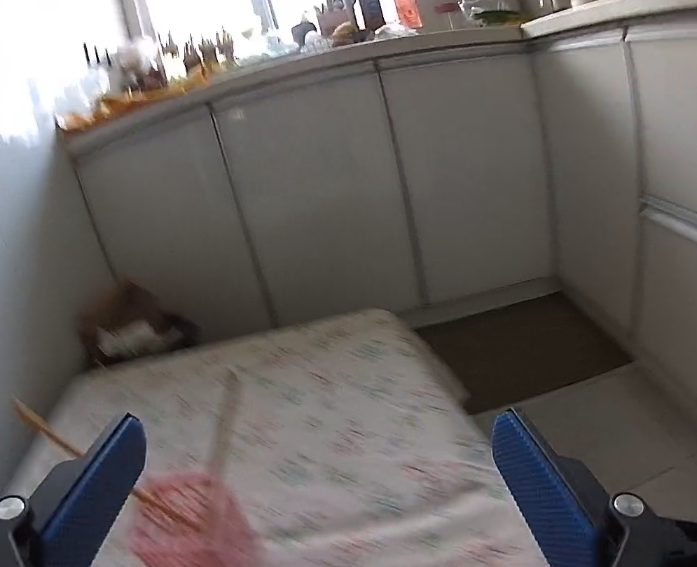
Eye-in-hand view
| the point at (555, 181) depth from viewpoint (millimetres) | 1001 |
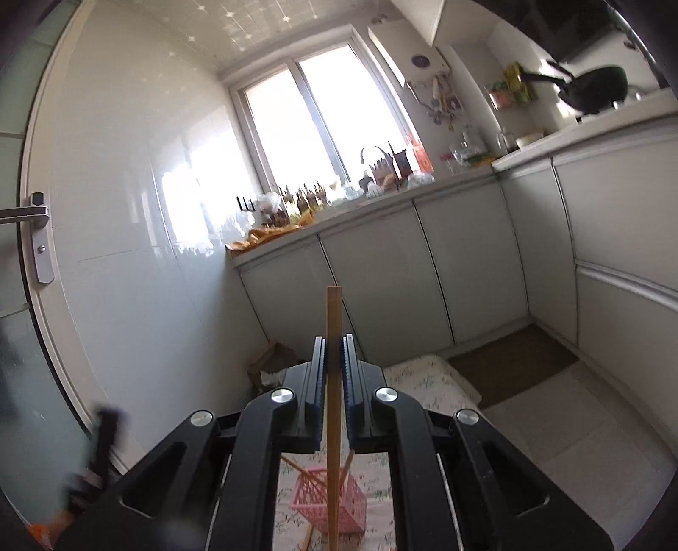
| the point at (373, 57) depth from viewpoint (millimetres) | 1264 |
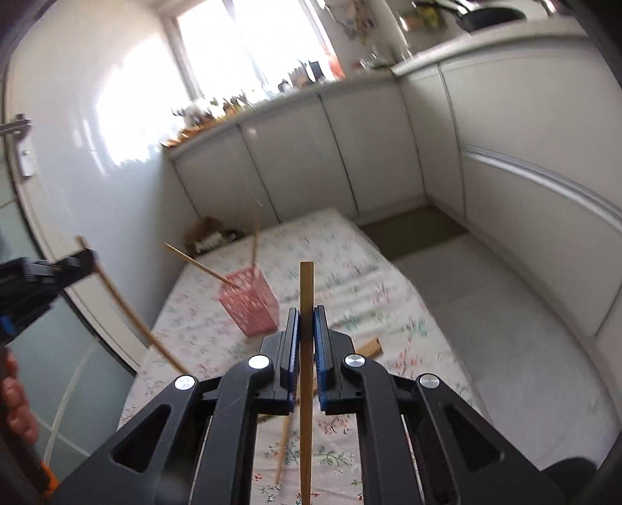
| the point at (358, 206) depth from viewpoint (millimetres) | 1182 |
